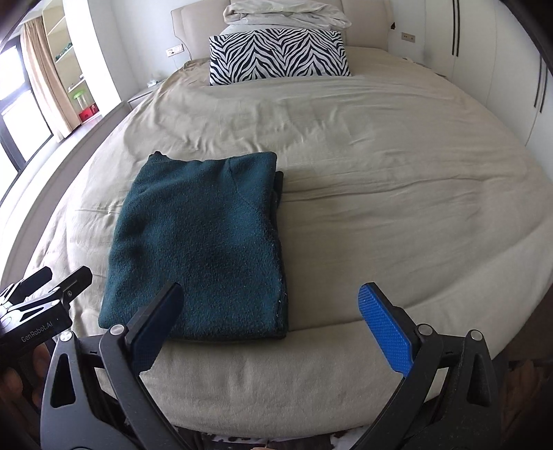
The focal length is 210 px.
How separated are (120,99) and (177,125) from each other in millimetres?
1689

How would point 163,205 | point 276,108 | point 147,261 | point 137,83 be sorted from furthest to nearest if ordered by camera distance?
point 137,83 → point 276,108 → point 163,205 → point 147,261

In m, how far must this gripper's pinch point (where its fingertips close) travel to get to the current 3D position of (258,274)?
0.074

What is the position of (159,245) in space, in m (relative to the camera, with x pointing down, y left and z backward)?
(0.029, 0.133, -0.231)

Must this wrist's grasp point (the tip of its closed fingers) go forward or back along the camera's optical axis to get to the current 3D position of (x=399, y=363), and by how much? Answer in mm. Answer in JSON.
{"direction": "back", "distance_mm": 72}

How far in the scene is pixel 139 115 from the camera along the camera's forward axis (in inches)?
26.33

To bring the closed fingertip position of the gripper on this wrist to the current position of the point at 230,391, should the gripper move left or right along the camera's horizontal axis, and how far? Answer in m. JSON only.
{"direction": "left", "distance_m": 0.039}

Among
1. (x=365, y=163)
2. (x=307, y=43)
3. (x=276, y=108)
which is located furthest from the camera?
(x=307, y=43)

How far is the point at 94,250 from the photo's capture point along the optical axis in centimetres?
27.4

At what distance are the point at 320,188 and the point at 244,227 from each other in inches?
5.33

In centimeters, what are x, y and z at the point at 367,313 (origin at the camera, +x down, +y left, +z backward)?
(4.7, -5.0, -9.5)

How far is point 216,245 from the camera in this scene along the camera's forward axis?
22.6 centimetres

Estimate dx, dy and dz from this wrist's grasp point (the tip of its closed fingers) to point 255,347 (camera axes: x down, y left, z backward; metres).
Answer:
(0.085, 0.015, -0.052)

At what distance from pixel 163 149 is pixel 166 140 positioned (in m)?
0.054

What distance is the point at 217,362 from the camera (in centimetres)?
17.3

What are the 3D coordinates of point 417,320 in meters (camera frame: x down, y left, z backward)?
(0.105, -0.158, -0.170)

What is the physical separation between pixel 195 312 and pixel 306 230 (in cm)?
15.9

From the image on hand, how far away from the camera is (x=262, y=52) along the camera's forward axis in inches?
26.67

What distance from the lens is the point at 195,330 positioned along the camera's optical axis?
0.174m

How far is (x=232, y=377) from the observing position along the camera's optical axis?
0.162 meters

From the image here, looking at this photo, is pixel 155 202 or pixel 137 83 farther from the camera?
pixel 137 83

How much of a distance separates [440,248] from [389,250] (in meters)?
0.082

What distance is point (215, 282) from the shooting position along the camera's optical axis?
0.668 ft

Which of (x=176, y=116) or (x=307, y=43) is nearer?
(x=176, y=116)

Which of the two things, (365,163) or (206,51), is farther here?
(206,51)

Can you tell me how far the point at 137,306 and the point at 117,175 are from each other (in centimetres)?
35.8

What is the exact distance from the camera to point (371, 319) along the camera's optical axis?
8.9 centimetres
